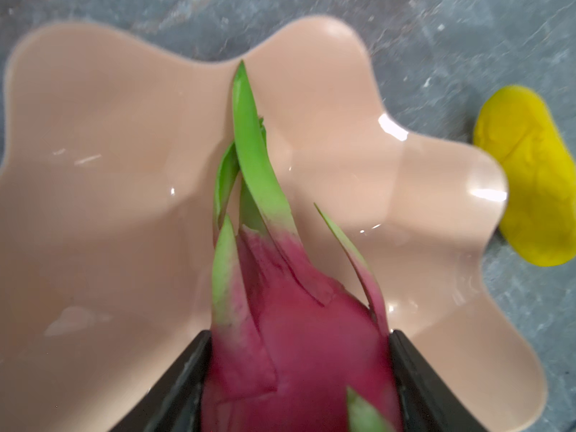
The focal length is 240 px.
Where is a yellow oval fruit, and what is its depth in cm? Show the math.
Position in the image: (543, 222)
Opposite edges: (506, 86), (559, 263)
Size in pixels = sqrt((559 - 506)^2 + (263 - 86)^2) = 185 px
Physical size ≈ 12.3 cm
Depth = focal length * physical size / size in pixels = 240 * 12.3 / 185 = 16.0 cm
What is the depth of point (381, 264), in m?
0.152
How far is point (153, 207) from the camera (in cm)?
11.8
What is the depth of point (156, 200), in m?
0.118
